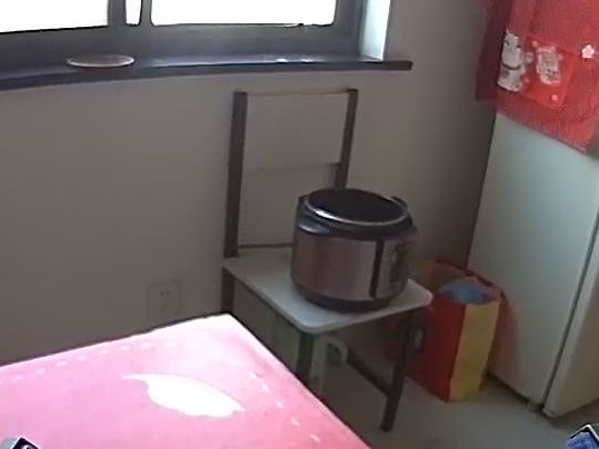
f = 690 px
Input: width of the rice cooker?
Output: 0.27 m
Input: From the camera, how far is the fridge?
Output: 1.65 m
